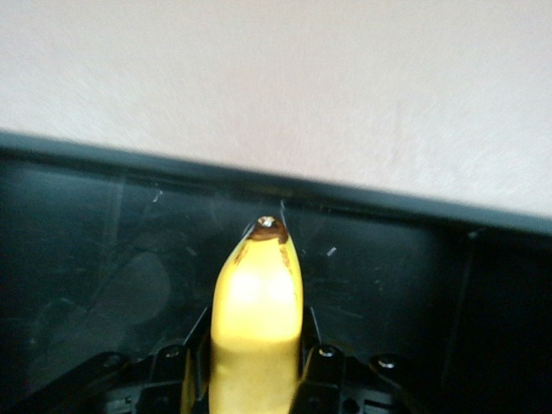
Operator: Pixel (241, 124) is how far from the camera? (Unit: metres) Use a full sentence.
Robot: Pixel (241, 124) has a depth from the camera of 0.177 metres.
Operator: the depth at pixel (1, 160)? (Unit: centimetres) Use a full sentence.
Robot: The camera sees pixel (1, 160) at a depth of 17.8 centimetres.
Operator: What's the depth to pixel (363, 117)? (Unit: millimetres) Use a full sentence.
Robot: Looking through the camera, pixel (363, 117) is about 178 millimetres away.
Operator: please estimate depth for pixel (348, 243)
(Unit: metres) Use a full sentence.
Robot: From where the picture was taken, pixel (348, 243) is about 0.185 metres away.
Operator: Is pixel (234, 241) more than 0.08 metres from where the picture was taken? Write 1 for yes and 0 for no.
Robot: 1
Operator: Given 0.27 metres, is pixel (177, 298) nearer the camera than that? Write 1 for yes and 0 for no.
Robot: 1
